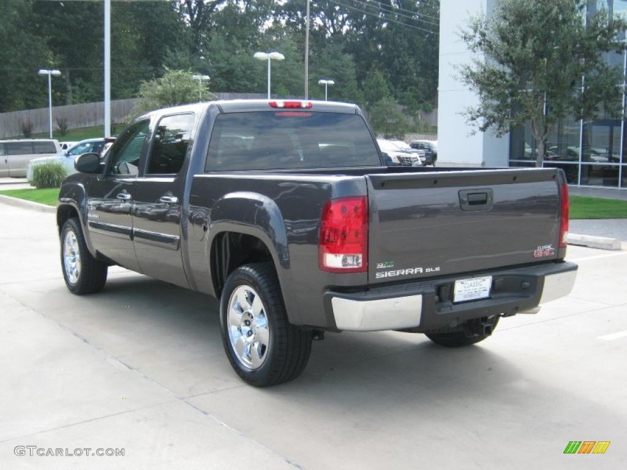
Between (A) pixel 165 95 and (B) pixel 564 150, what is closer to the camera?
(B) pixel 564 150

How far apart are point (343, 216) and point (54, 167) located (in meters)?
21.1

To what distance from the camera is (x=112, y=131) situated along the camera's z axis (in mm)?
58000

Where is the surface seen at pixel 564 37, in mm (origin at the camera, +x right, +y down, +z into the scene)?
(5761, -4537, 17219)

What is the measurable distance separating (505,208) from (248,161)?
2.06 metres

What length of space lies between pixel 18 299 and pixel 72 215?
105 cm

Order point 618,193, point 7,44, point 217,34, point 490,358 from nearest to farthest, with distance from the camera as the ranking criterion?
point 490,358 → point 618,193 → point 7,44 → point 217,34

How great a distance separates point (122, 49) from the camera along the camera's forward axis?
66.3 m

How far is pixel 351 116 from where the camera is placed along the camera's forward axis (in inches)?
255

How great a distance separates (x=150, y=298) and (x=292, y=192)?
3710 mm

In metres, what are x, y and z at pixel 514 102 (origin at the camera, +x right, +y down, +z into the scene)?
(4.87, -3.22, 18.22)

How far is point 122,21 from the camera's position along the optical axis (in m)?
67.2

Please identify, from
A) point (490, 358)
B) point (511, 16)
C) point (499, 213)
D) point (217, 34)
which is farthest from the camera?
point (217, 34)

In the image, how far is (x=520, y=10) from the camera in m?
17.4

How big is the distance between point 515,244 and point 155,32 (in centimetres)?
7201

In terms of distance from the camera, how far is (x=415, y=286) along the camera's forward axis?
173 inches

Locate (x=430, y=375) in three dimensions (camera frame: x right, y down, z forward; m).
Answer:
(0.82, 0.99, 5.29)

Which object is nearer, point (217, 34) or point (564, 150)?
point (564, 150)

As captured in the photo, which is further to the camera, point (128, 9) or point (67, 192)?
point (128, 9)

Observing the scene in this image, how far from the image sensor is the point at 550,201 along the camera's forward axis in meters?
5.06

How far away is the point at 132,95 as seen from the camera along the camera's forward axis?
66.2 m

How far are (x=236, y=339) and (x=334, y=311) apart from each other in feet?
3.66

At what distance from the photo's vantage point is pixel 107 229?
690 centimetres
